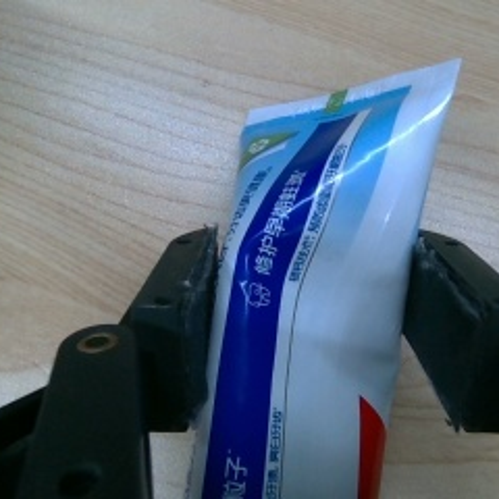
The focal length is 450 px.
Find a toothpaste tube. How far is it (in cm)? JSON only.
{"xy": [339, 148], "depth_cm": 9.4}
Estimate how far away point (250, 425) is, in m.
0.073
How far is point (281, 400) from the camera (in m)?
0.084
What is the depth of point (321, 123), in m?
0.088
